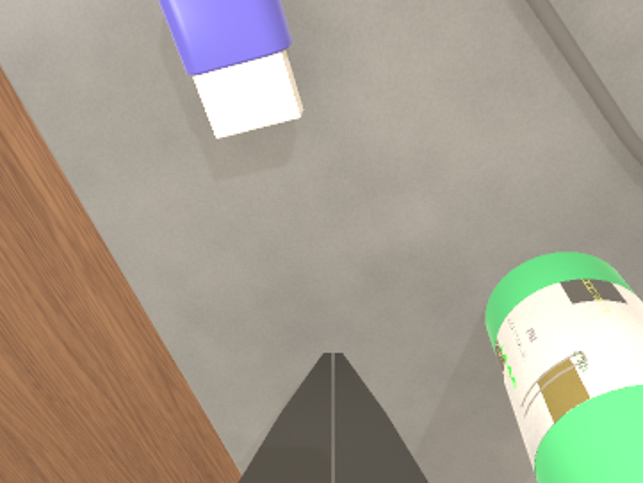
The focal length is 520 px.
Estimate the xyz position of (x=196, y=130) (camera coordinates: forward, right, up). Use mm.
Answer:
(144, -34, 30)

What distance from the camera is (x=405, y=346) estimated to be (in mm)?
175

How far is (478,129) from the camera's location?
138 mm

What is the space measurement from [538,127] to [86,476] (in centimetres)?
133.0

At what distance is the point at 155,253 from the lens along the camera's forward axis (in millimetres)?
164

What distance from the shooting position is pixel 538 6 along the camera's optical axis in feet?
0.391

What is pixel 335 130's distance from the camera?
141 mm

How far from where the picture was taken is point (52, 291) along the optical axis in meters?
0.961

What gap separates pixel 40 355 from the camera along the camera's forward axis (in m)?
1.037

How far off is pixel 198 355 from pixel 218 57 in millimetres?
105

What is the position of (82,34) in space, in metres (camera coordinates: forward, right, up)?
(0.134, -0.060, 0.053)

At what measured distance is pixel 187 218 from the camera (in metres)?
0.158

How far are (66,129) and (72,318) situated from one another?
0.941m
